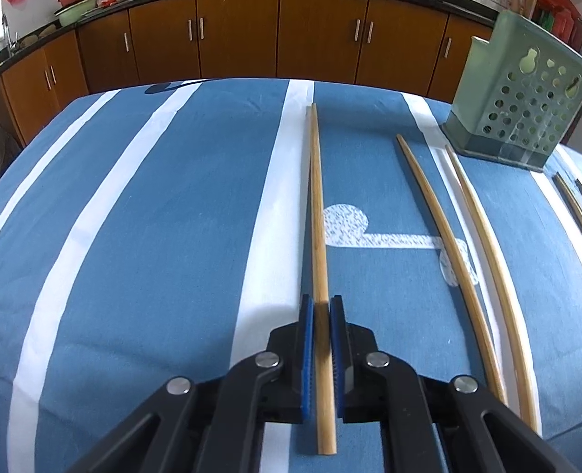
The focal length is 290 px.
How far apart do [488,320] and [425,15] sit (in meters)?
1.37

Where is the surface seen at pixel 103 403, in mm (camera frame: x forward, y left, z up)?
(96, 91, -77)

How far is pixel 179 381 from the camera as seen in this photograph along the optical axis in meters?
0.07

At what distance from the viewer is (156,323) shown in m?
0.12

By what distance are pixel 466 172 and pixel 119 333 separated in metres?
0.27

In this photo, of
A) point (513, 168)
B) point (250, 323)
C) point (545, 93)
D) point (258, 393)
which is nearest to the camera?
point (258, 393)

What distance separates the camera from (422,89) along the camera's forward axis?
119.5 centimetres

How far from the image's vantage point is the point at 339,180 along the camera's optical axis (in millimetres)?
191

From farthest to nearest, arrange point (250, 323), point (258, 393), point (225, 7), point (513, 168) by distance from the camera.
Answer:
1. point (225, 7)
2. point (513, 168)
3. point (250, 323)
4. point (258, 393)

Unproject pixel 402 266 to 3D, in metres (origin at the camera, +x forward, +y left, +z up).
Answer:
(0.148, -0.061, -0.017)

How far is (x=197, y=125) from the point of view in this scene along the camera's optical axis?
0.23 m

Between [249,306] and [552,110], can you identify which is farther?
[552,110]

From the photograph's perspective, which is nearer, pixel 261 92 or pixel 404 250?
pixel 404 250

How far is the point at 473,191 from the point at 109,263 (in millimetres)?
261

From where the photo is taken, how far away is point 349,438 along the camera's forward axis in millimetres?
94

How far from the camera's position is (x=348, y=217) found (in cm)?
17.0

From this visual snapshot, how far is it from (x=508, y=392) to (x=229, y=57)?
1.47 m

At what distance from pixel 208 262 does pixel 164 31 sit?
145.3 cm

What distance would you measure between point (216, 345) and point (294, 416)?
69 millimetres

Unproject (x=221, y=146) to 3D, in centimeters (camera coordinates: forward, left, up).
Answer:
(21.3, 5.6, 7.0)

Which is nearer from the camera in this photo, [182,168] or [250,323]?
[250,323]

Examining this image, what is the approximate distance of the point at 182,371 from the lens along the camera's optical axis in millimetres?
111

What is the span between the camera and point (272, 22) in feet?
3.31
